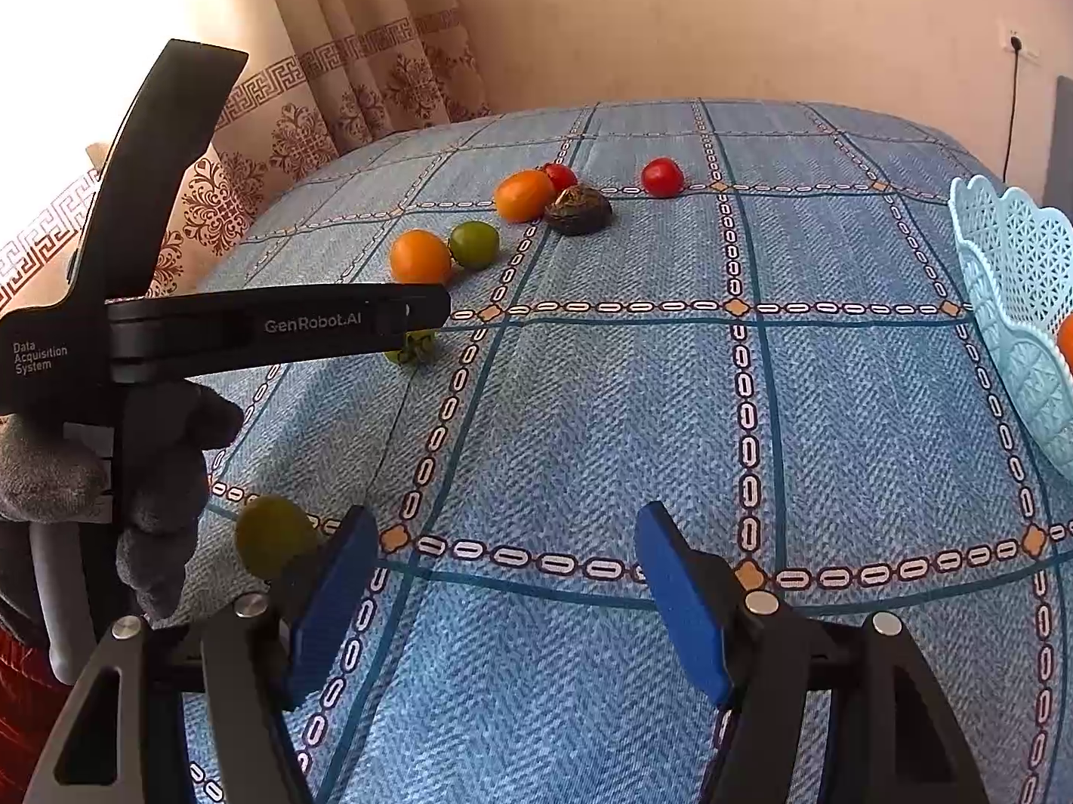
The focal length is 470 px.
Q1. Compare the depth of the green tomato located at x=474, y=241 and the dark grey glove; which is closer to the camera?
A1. dark grey glove

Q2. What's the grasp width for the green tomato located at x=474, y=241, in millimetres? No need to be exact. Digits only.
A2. 30

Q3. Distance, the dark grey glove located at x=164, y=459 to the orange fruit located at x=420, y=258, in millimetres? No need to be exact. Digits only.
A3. 179

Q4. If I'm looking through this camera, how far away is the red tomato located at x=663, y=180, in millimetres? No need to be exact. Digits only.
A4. 272

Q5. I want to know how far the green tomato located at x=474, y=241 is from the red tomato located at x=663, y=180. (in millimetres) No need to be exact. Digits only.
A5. 133

